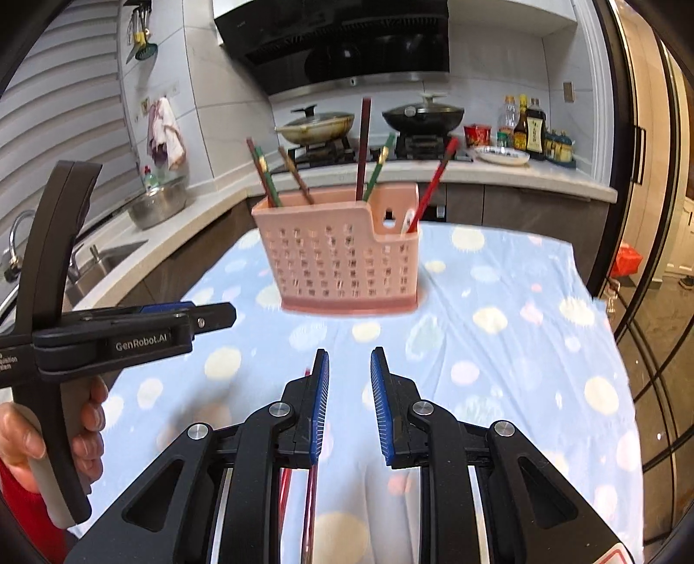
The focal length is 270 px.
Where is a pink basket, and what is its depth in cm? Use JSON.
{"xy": [336, 261], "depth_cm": 30.5}
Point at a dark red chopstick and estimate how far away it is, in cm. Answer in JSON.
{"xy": [451, 147], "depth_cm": 25.5}
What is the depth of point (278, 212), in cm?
27.1
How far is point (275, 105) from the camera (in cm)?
114.5
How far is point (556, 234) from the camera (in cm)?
69.2
